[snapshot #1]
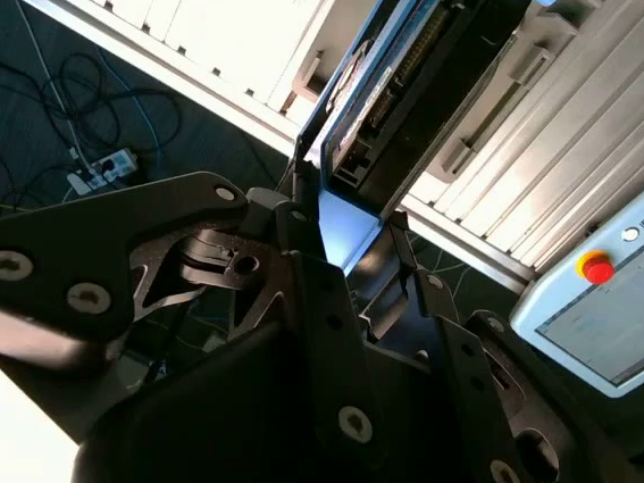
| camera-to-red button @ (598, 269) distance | 0.493 m |
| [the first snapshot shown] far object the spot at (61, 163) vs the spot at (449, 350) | The spot at (61, 163) |
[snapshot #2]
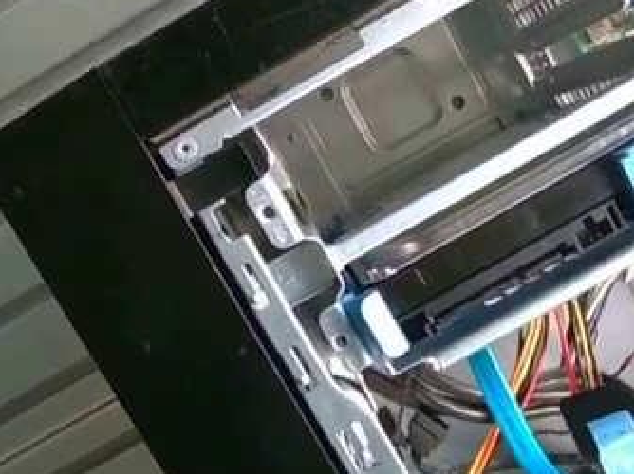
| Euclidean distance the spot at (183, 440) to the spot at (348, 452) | 0.039 m |
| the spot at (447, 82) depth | 0.333 m |
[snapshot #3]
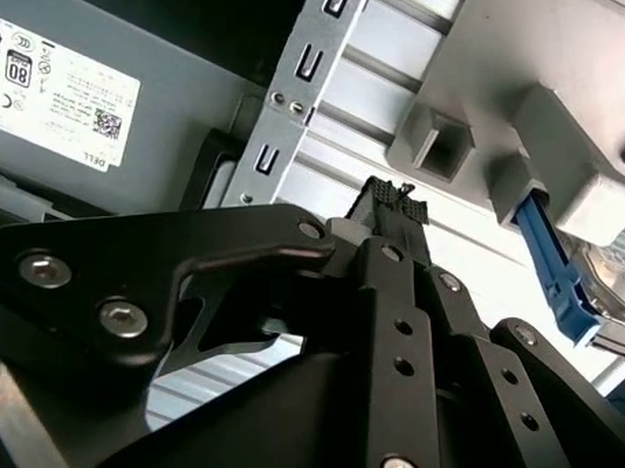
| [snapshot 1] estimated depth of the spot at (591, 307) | 0.544 m |
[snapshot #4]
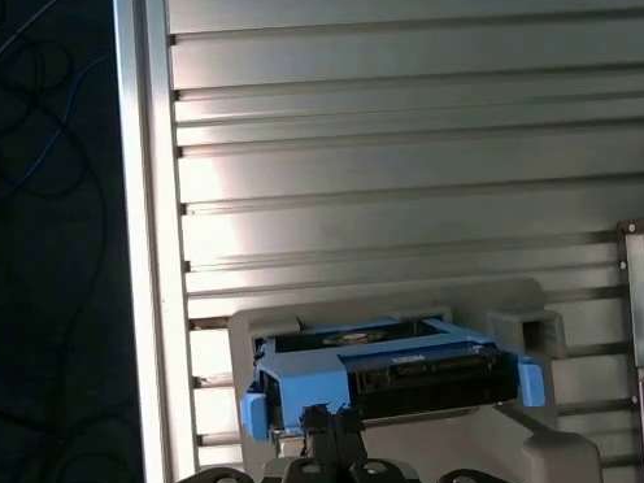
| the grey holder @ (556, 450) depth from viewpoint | 0.218 m |
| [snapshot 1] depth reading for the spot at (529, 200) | 0.516 m |
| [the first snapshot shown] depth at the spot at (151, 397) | 0.062 m |
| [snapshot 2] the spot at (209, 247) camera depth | 0.171 m |
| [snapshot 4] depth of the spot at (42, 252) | 1.129 m |
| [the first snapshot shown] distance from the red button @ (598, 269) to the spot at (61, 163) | 1.471 m |
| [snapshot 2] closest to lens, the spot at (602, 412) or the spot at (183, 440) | The spot at (602, 412) |
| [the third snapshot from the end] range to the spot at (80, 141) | 0.161 m |
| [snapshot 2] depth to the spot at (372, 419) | 0.176 m |
